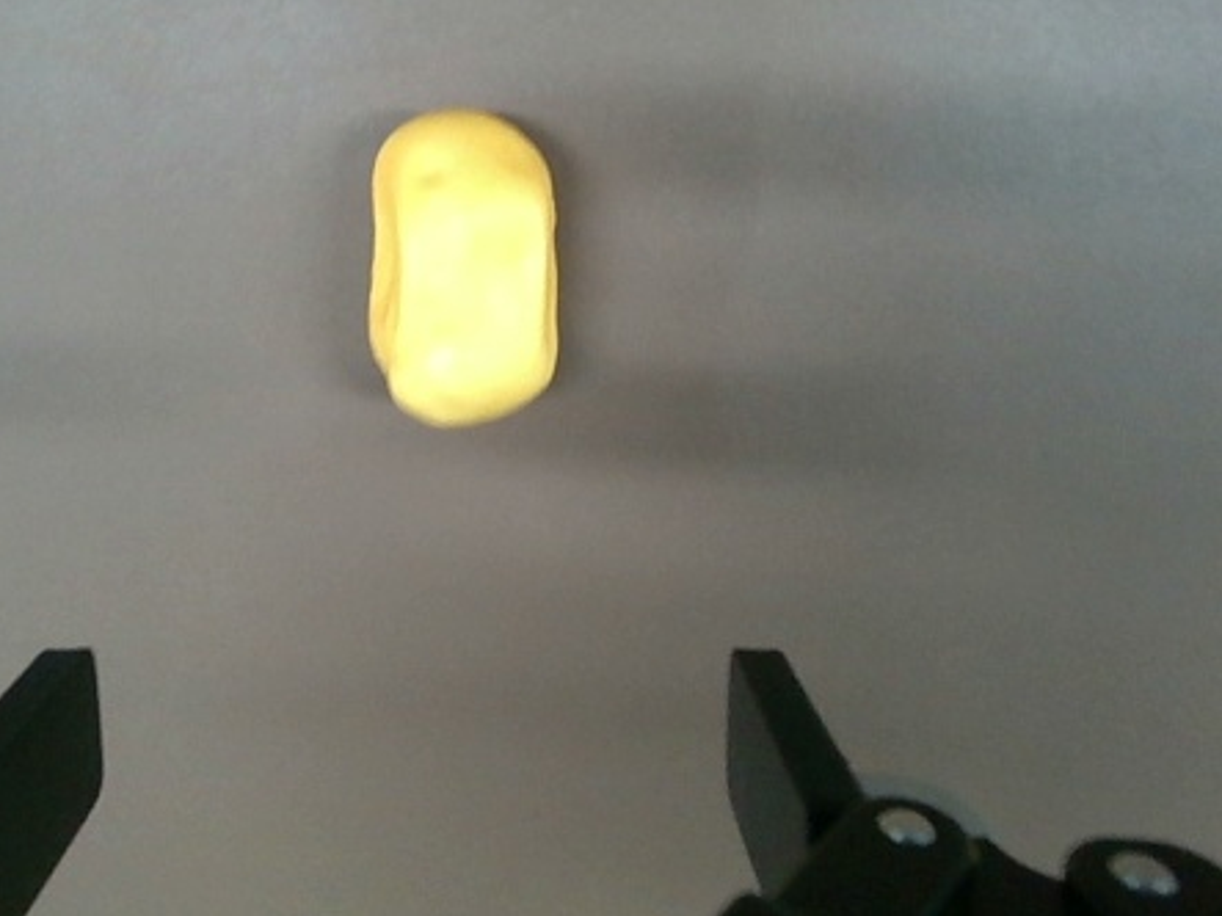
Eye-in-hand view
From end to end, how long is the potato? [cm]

8.7

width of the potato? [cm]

5.1

